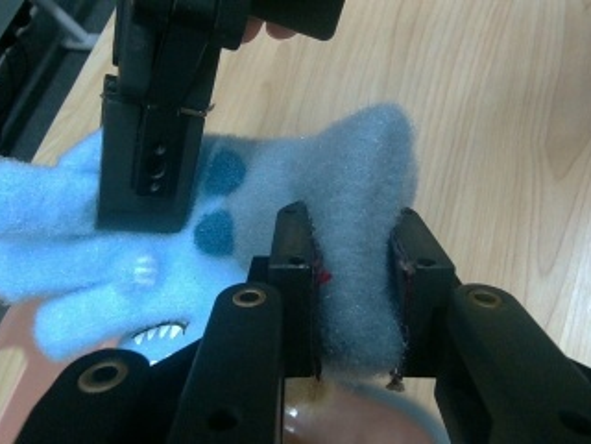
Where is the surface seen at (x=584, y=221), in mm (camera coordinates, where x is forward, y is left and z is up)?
(214, -159, 0)

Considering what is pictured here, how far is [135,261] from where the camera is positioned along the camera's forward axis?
123mm

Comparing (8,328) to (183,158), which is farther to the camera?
(8,328)

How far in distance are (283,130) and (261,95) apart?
46 millimetres

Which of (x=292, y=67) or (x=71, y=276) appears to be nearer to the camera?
(x=71, y=276)

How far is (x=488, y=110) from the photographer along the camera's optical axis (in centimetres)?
25.9

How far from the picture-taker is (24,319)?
0.818 ft

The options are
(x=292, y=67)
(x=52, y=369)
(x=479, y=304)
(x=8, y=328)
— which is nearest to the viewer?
(x=479, y=304)

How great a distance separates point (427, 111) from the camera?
0.901ft

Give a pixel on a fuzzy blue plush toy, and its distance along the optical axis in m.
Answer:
(353, 197), 0.086 m

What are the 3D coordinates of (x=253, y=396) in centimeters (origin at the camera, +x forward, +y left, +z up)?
(4.5, 0.5, -2.0)

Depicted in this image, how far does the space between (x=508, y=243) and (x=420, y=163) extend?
0.07m

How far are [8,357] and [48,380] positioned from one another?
3.3 centimetres

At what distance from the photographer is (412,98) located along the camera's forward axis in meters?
0.28

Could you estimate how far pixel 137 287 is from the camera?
0.400ft

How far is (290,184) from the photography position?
0.10m

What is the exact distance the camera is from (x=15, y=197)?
0.11 meters

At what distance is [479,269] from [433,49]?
16.7 cm
